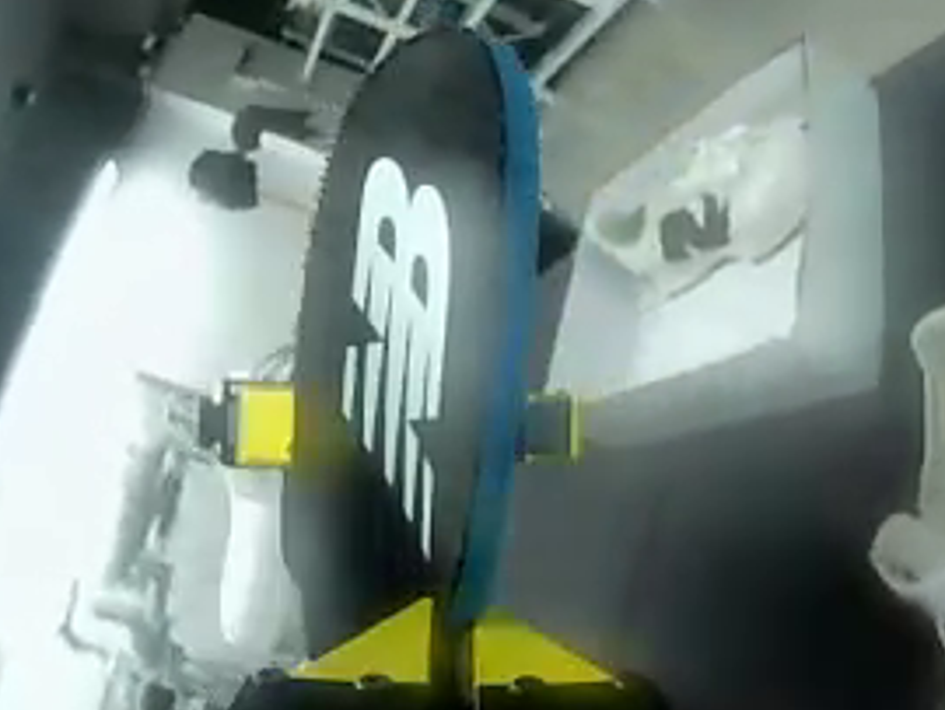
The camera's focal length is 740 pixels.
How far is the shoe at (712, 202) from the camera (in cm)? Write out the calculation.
Actual span ≈ 11.2 cm
Edges: (686, 164), (752, 259)
Span in the image = sqrt((752 - 686)^2 + (259 - 164)^2) = 116 px
Distance = focal length * actual span / span in the image = 740 * 11.2 / 116 = 71.4 cm
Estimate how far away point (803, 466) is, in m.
0.53
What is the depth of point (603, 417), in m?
0.72
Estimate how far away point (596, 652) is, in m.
0.69
